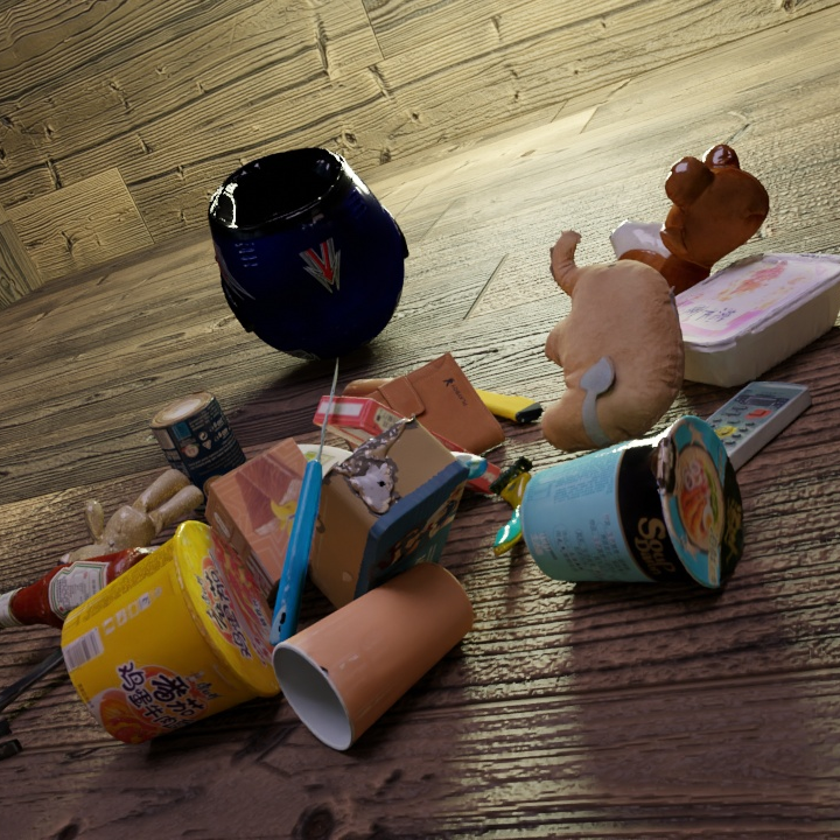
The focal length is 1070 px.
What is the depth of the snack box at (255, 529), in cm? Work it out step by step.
Opposite edges: (296, 443), (260, 593)
Actual size: about 12.6 cm
Apparent size = sqrt((296 - 260)^2 + (593 - 443)^2) = 154 px
Distance = focal length * actual size / apparent size = 1070 * 12.6 / 154 = 87.5 cm
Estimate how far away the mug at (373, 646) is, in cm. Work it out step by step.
Opposite edges: (295, 713), (446, 568)
Actual size: about 13.8 cm
Apparent size = sqrt((446 - 295)^2 + (713 - 568)^2) = 209 px
Distance = focal length * actual size / apparent size = 1070 * 13.8 / 209 = 70.7 cm
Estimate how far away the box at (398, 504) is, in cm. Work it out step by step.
Opposite edges: (310, 559), (468, 469)
Actual size: about 12.8 cm
Apparent size = sqrt((468 - 310)^2 + (559 - 469)^2) = 182 px
Distance = focal length * actual size / apparent size = 1070 * 12.8 / 182 = 75.3 cm
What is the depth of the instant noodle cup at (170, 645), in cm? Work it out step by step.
Opposite edges: (92, 715), (257, 584)
Actual size: about 15.0 cm
Apparent size = sqrt((257 - 92)^2 + (715 - 584)^2) = 211 px
Distance = focal length * actual size / apparent size = 1070 * 15.0 / 211 = 76.1 cm
